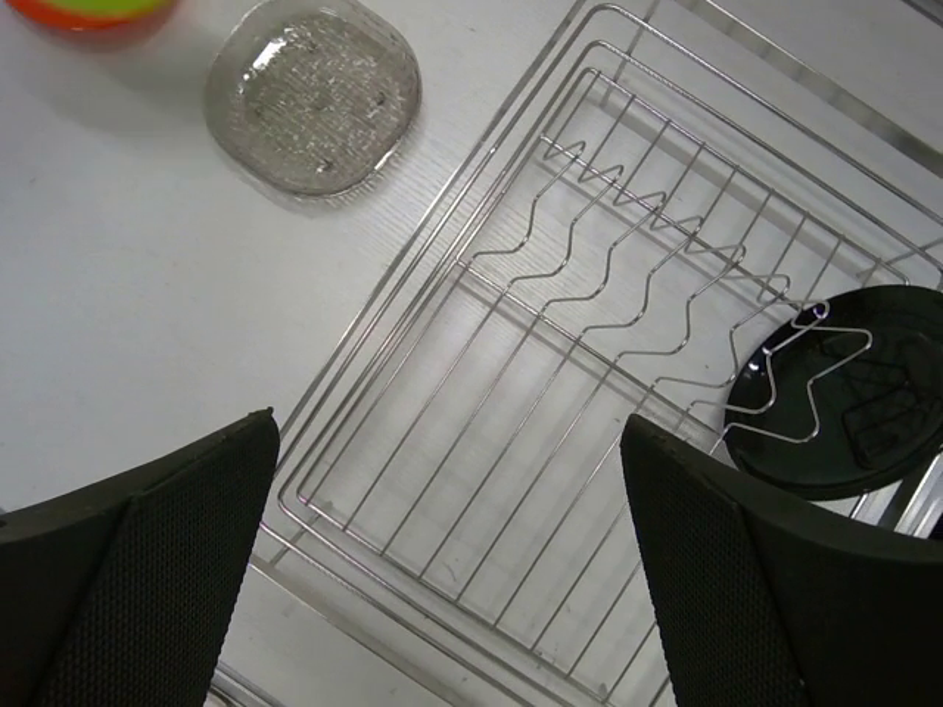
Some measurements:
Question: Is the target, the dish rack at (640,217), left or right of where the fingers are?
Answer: right

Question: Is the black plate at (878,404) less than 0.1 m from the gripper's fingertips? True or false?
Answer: false

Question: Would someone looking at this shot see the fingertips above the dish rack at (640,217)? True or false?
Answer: false

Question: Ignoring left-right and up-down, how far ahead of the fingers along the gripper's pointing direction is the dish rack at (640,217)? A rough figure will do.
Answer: roughly 27 cm

